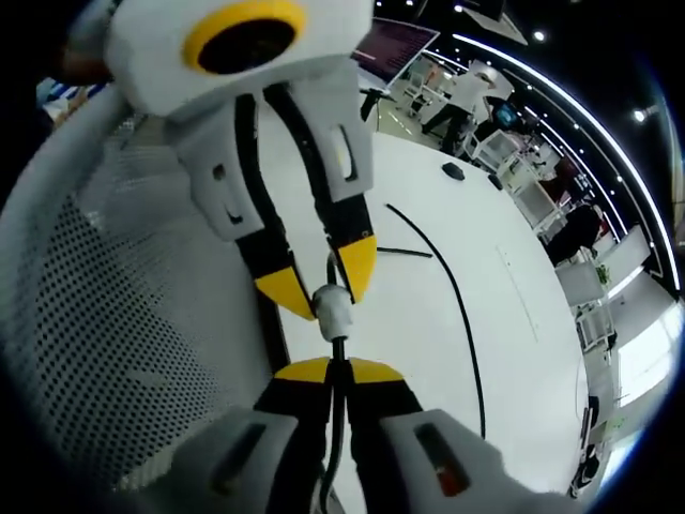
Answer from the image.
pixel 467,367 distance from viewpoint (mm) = 284
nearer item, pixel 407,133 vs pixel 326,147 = pixel 326,147
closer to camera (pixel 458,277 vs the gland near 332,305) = gland near 332,305
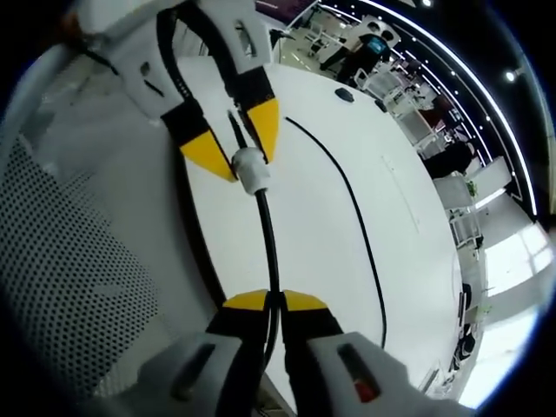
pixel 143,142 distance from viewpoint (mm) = 219
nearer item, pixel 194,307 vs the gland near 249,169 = gland near 249,169
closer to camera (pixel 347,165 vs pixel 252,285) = pixel 252,285
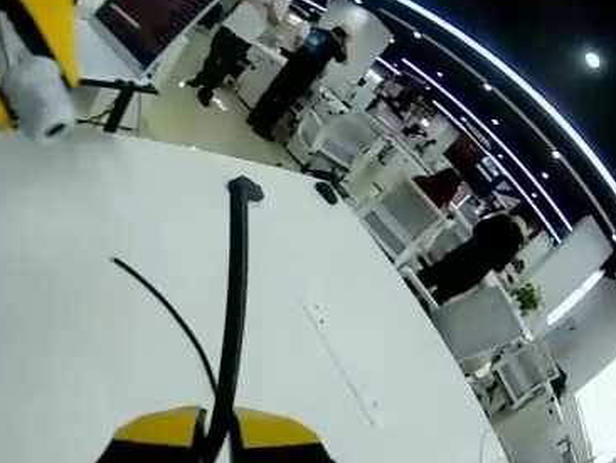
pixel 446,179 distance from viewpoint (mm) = 2475
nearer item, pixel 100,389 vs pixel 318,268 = pixel 100,389
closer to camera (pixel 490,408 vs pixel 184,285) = pixel 184,285
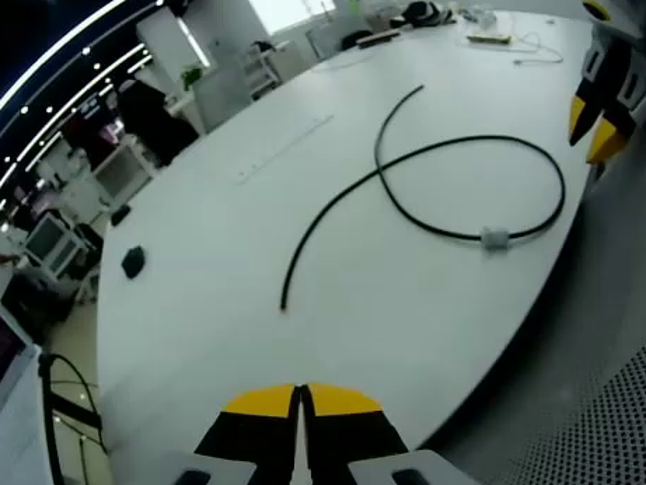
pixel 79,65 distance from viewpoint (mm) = 3378
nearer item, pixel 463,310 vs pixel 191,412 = pixel 191,412
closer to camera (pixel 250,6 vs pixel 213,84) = pixel 213,84
